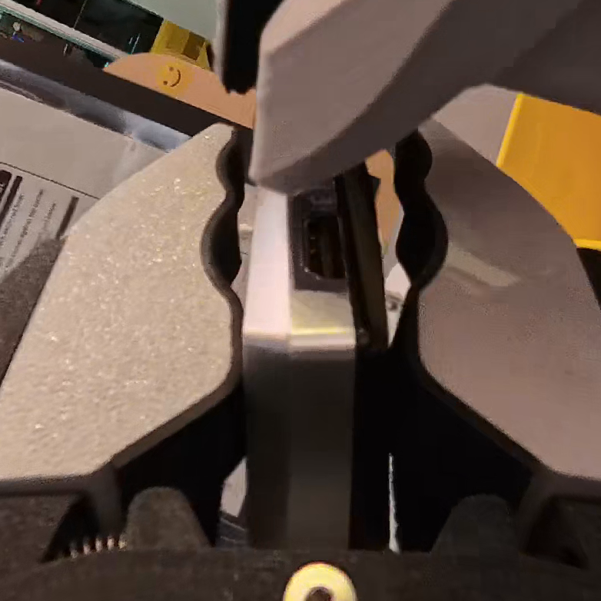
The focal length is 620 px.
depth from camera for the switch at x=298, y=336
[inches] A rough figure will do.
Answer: 3
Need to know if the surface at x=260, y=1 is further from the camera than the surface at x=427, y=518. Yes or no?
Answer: No.
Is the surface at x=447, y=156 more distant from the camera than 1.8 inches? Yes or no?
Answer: Yes.
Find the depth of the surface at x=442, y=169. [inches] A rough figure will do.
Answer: 4
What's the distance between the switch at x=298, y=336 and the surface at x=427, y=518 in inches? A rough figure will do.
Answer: 3
